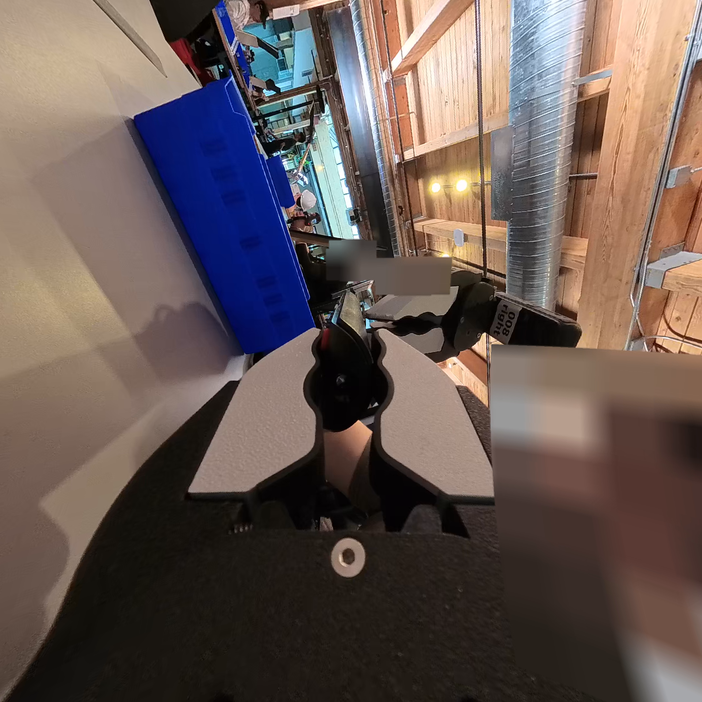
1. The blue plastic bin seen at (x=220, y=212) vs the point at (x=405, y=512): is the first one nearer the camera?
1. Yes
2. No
2.
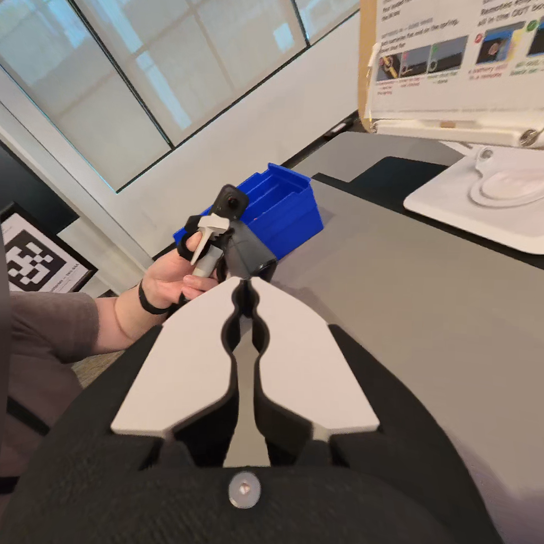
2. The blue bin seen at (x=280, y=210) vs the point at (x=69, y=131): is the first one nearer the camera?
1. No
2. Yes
2.
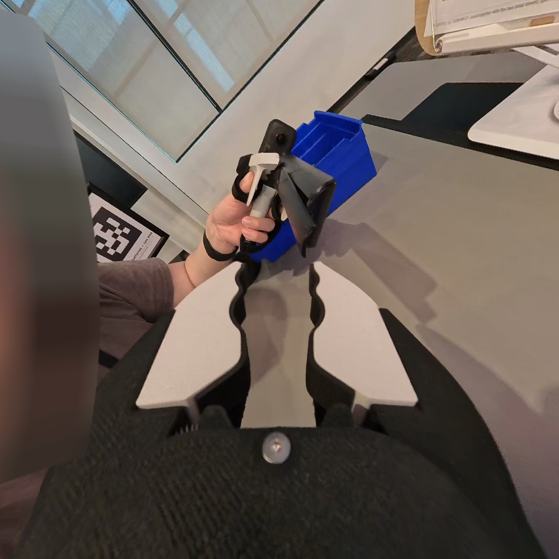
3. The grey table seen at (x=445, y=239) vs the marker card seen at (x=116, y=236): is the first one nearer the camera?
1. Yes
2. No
1.
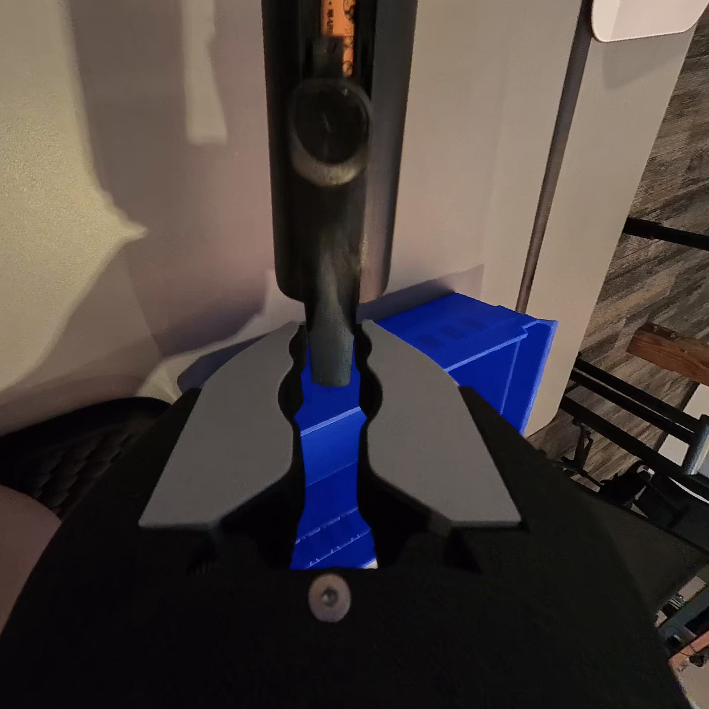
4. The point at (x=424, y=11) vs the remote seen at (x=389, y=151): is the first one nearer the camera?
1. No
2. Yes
1.
